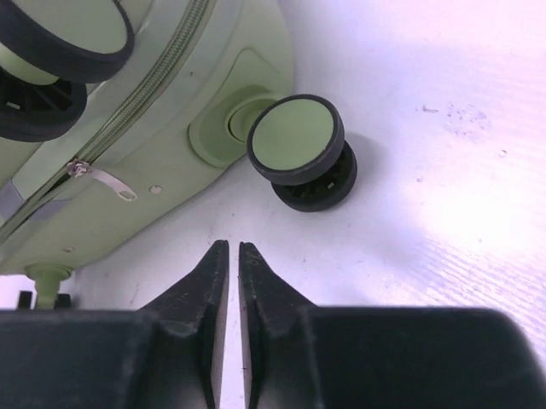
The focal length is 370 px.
I'd like to know the distance between the spot at (323,144) and the spot at (19,158). Answer in cm.
19.1 cm

Which would the camera see as farther away: the spot at (323,144) or the spot at (225,141)?
The spot at (225,141)

distance camera the spot at (61,190)
Answer in cm.
24.5 cm

I'd like the distance from the camera to the spot at (300,262). Answer in cm.
23.6 cm

